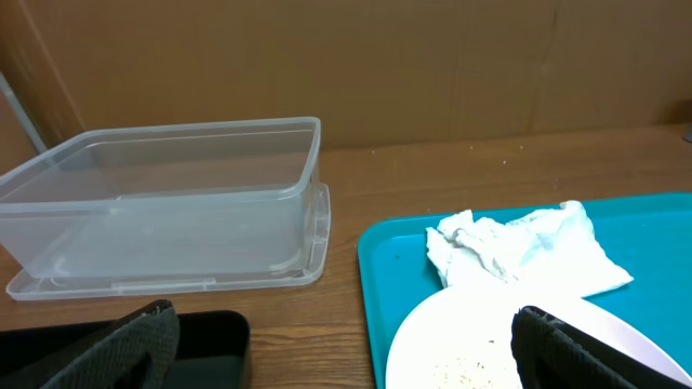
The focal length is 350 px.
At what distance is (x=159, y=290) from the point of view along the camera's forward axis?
0.338m

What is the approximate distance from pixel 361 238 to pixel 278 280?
94mm

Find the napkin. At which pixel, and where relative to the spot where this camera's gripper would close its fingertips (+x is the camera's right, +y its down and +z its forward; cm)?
(519, 254), offset (15.4, 1.9, 21.6)

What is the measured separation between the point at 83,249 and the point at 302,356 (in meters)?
0.233

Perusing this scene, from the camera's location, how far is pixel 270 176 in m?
0.476

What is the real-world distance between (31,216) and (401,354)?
32.6cm

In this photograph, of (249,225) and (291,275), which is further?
(291,275)

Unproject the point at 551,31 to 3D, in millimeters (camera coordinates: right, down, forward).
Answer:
(310, -249, 528)

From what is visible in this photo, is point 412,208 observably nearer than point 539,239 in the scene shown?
No

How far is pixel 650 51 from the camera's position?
54.8cm

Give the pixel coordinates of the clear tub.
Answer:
(173, 195)

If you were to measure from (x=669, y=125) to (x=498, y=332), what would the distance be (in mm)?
604

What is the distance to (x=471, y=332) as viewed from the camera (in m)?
0.263

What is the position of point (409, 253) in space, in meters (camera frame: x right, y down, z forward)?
(0.063, 0.059, 0.359)

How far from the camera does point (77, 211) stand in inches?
11.65

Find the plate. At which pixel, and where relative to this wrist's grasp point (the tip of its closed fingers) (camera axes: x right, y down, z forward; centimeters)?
(454,340), offset (7.9, 7.3, 16.1)

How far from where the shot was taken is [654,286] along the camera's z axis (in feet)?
0.984

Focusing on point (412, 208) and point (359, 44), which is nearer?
point (412, 208)

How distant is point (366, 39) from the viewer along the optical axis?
52.8 centimetres

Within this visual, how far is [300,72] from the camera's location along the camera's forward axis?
0.553m
